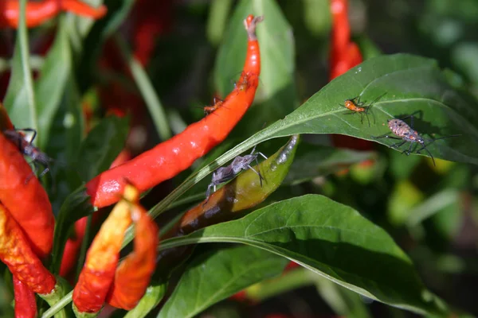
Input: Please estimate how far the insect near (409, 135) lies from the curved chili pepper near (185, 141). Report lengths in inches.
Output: Roughly 2.5 in.
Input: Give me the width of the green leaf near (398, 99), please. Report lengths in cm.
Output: Roughly 3.0 cm.
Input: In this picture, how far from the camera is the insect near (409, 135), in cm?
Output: Roughly 22.2 cm.
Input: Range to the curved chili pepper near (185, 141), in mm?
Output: Roughly 221 mm.
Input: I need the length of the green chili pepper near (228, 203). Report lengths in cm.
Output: Roughly 5.4 cm.
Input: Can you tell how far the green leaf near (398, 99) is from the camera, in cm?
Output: Roughly 22.5 cm.
